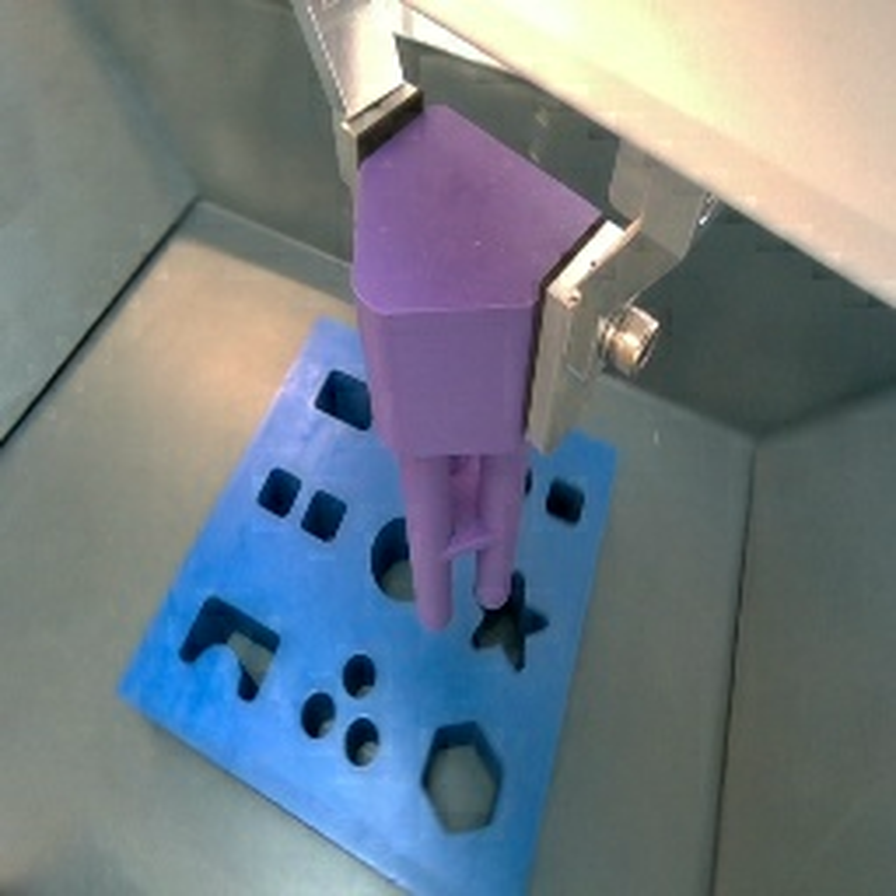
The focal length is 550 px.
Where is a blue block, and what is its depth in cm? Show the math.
Pixel: (278, 652)
Endpoints: (214, 513), (564, 697)
Size in the image = sqrt((564 - 214)^2 + (697 - 513)^2) = 395 px
True size: about 22.3 cm
Depth = focal length * true size / size in the image = 550 * 22.3 / 395 = 31.1 cm
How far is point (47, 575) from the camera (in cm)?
36.9
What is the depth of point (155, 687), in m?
0.294
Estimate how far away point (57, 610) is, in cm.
35.9
